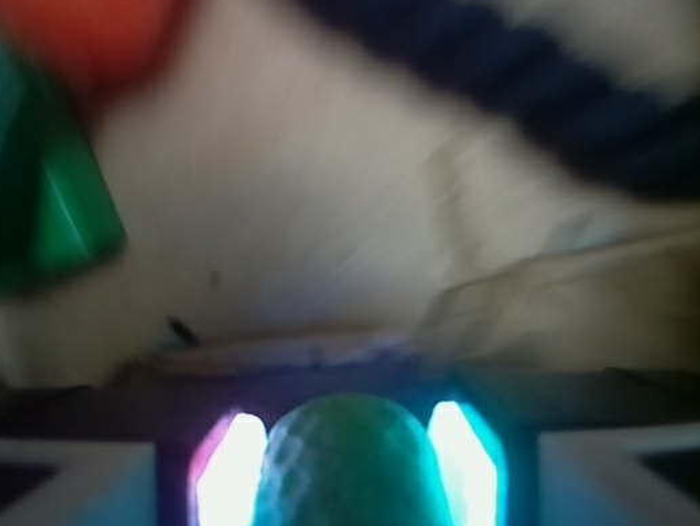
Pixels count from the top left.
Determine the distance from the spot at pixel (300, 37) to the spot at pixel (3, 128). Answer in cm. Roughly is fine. 6 cm
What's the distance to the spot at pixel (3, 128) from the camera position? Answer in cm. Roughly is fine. 8 cm
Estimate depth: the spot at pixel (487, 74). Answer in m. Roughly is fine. 0.09 m
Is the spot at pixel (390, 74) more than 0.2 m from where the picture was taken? no
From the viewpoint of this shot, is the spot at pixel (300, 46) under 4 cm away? no
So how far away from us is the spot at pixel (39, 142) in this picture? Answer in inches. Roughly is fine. 3 in
